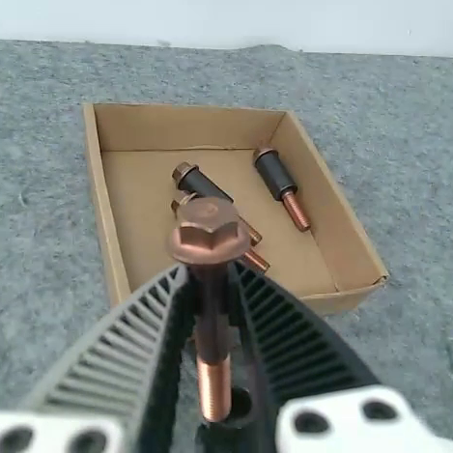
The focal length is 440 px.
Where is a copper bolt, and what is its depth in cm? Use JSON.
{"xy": [289, 199], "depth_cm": 39.5}
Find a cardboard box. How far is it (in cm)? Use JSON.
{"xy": [329, 265], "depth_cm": 36.9}
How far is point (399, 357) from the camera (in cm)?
32.8
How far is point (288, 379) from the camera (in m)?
0.085
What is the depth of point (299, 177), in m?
0.407
